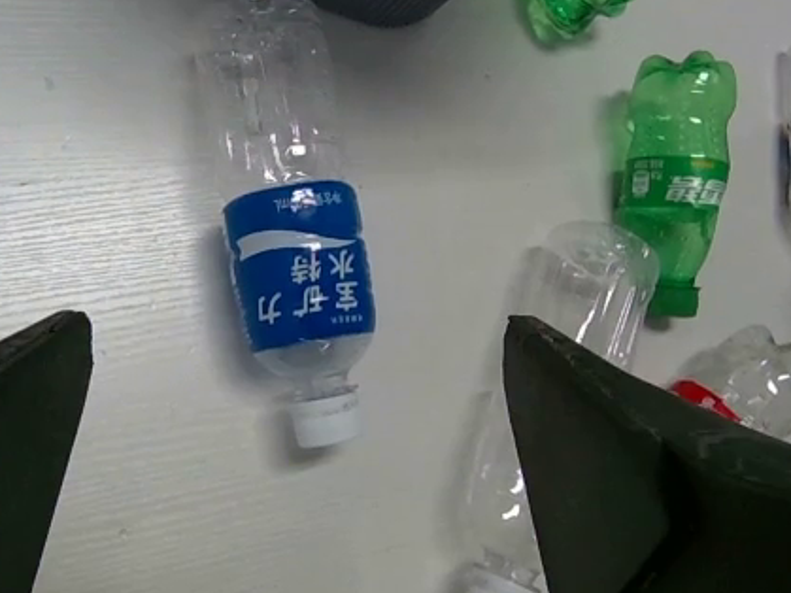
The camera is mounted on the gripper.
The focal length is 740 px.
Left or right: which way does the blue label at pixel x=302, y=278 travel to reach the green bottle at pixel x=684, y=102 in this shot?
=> Right.
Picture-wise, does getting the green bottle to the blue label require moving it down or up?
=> Down.
